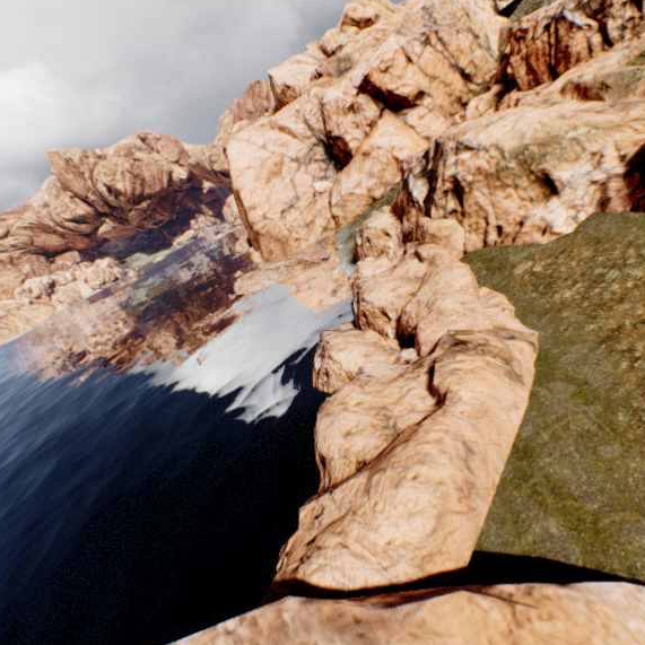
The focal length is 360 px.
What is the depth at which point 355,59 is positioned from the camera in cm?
6104

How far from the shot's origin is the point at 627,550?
30.3 feet

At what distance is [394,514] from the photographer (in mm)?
8747

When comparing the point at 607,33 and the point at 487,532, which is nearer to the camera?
the point at 487,532

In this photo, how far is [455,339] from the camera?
15.2m

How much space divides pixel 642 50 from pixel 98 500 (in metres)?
53.6

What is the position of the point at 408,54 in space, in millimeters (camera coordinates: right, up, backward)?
(12464, 39105, -52217)

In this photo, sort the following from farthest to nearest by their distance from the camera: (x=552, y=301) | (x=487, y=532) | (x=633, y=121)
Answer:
(x=633, y=121), (x=552, y=301), (x=487, y=532)

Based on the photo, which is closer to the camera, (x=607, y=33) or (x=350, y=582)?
(x=350, y=582)

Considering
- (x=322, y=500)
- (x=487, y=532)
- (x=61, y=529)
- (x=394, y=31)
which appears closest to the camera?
(x=322, y=500)

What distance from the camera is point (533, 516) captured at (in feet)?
36.3

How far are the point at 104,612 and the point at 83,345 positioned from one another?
58830 millimetres

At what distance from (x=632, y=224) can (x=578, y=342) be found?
23.8ft

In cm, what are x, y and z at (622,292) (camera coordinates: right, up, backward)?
(1222, 126, -1497)

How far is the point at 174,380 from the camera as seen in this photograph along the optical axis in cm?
3367

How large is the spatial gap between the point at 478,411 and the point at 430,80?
189ft

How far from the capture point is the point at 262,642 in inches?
261

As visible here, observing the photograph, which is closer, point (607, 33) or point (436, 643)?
point (436, 643)

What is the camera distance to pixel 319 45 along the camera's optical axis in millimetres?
74295

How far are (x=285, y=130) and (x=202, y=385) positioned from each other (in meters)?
49.6

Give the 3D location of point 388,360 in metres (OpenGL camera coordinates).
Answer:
(3.77, -2.21, -21.08)

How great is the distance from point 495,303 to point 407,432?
1056cm

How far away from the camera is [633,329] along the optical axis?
1357 cm
